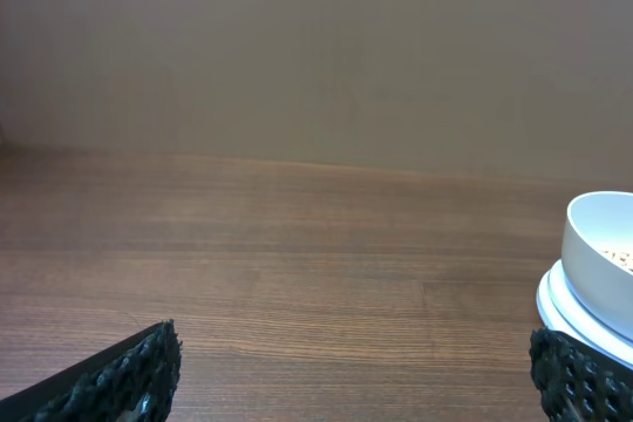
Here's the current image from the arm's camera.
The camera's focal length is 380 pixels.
[request] Relative to the TCP, is the bowl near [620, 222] off to the right? (Y/N)
[reply] Y
[request] Give the along-axis distance from the fingertip plane to the bowl.
[reply] 0.256 m
